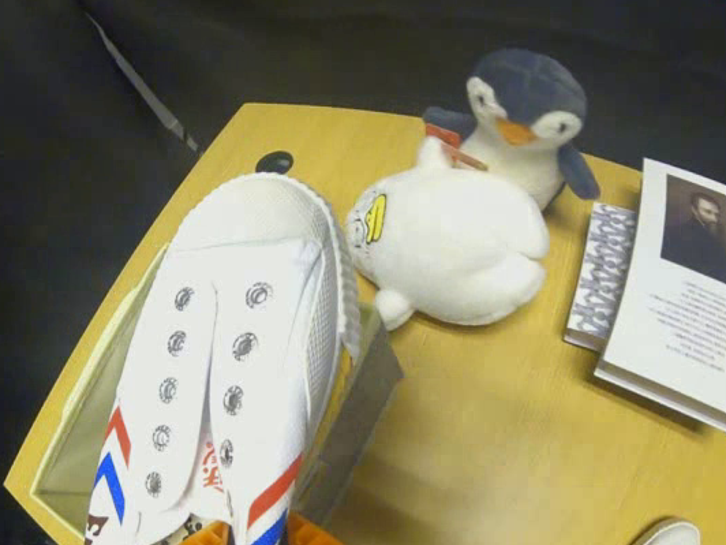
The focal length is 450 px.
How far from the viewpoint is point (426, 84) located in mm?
597

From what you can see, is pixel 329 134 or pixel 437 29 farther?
pixel 329 134

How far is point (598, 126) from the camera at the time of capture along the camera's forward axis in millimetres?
505

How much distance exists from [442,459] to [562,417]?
0.12 m

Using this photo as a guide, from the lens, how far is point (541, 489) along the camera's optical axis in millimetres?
337

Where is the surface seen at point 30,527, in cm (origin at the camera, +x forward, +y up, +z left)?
(85.9, -87.4, 97.7)

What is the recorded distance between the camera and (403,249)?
0.39 metres

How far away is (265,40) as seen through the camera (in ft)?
2.10

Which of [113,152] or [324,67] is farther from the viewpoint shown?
[113,152]

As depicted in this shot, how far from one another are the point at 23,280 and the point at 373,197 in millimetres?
808

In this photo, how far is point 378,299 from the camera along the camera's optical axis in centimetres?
41.0

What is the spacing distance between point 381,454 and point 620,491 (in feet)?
0.79

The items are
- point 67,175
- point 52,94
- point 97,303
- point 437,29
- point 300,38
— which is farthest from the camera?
point 97,303

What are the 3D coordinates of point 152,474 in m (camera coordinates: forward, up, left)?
(0.122, -0.077, 0.068)

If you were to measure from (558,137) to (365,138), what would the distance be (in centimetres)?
35.0

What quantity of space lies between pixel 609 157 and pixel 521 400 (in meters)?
0.40

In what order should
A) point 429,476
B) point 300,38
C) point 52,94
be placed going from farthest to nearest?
1. point 52,94
2. point 300,38
3. point 429,476

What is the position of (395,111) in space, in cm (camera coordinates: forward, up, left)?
(66.7, 29.0, -6.2)

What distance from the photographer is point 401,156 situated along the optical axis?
1.976ft

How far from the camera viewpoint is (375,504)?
35.5 cm

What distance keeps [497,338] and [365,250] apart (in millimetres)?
162

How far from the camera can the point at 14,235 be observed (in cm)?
72.3

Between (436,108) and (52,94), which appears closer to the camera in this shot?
(436,108)
